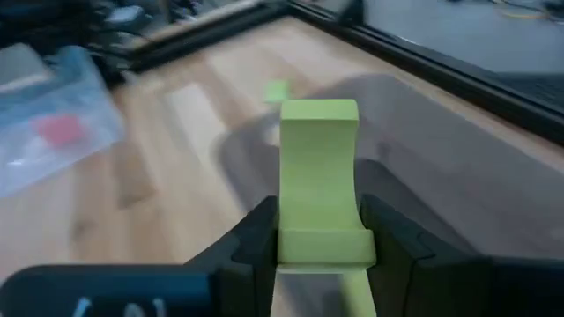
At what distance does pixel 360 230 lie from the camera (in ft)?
0.282

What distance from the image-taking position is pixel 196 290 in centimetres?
3.7

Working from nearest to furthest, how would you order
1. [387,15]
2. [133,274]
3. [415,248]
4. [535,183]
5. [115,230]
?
1. [133,274]
2. [415,248]
3. [535,183]
4. [115,230]
5. [387,15]

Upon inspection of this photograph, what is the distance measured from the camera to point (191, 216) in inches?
9.83

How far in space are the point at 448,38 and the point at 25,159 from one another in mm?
2399

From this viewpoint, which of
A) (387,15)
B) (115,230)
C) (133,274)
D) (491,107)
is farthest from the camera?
(387,15)

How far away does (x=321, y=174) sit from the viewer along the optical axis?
0.101 meters

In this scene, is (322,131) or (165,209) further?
(165,209)

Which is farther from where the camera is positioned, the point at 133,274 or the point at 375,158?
the point at 375,158

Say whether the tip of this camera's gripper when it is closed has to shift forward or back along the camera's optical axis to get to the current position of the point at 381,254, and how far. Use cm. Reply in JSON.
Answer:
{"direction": "back", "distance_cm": 3.1}

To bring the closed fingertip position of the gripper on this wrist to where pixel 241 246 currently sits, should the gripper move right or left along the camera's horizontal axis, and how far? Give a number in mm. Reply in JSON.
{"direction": "left", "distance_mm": 21}

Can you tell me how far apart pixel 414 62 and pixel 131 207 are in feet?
1.146

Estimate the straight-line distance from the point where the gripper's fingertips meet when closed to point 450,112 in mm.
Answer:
131

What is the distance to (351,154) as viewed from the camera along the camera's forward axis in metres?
0.101

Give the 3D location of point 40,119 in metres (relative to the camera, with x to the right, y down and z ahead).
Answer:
(-0.249, -0.041, 0.286)

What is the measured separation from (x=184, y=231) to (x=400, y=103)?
0.202 metres

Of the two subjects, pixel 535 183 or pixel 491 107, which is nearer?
pixel 535 183

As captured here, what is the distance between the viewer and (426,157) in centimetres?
21.6

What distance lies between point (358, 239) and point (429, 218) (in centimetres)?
15.7

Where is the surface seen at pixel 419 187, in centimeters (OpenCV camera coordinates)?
(10.8, 2.3, 23.0)

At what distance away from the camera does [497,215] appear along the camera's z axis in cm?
18.2

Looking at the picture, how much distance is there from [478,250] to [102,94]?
1.260ft

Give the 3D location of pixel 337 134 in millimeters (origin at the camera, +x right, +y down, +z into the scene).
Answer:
(18, -9, 100)

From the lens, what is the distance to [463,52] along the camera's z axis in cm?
186.5

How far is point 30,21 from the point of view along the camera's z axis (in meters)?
0.365

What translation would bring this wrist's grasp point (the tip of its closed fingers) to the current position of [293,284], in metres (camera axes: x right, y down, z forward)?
(-0.006, 0.067, 0.085)

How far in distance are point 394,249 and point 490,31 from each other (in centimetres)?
256.7
